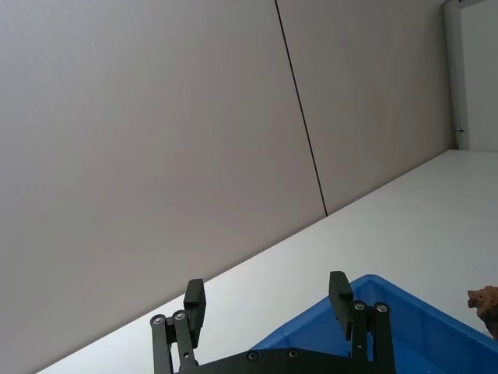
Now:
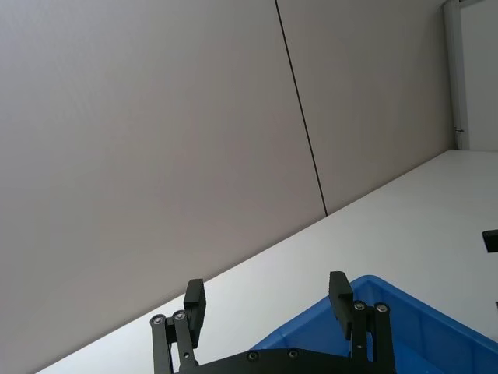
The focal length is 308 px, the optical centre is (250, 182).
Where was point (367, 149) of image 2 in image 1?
[367, 150]
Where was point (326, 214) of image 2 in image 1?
[326, 214]
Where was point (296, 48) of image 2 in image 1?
[297, 48]
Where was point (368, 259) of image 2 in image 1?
[369, 259]
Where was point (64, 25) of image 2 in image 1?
[65, 24]
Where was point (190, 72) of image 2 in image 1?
[190, 72]
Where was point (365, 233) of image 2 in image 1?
[365, 233]
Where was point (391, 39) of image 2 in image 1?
[391, 39]
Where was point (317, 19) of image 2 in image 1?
[317, 19]
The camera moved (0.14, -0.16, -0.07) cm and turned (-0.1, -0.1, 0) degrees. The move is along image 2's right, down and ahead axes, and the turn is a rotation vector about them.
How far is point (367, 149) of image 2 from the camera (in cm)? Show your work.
Same point in image 1: (367, 150)
Lens distortion: small
Without the rotation = (367, 150) rotated by (0.1, 0.1, 0) degrees = (368, 149)
Shift in x = 368 - 367 = 1 px, too small to triangulate
Depth ~ 67.8 cm
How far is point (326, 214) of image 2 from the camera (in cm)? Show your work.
Same point in image 1: (326, 214)
Lens distortion: small
Without the rotation = (326, 214) rotated by (0.1, 0.1, 0) degrees = (327, 213)
Shift in x = 327 - 326 = 1 px, too small to triangulate
Depth ~ 65.5 cm
